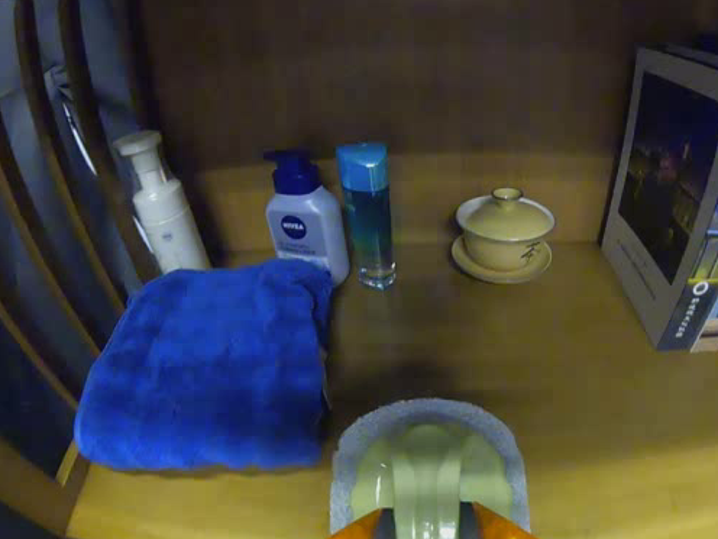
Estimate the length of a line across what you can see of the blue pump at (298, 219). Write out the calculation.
Actual span: about 6.3 cm
Edges: (268, 225), (343, 212)
Apparent span = sqrt((343 - 268)^2 + (225 - 212)^2) = 76 px
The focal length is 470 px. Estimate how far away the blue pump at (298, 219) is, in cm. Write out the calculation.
Distance from the camera = focal length * actual span / apparent span = 470 * 6.3 / 76 = 39.0 cm
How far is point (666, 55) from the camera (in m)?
0.256
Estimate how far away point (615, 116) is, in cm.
36.0
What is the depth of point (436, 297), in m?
0.391
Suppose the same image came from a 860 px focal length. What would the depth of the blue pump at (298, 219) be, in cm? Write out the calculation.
Distance from the camera = focal length * actual span / apparent span = 860 * 6.3 / 76 = 71.3 cm
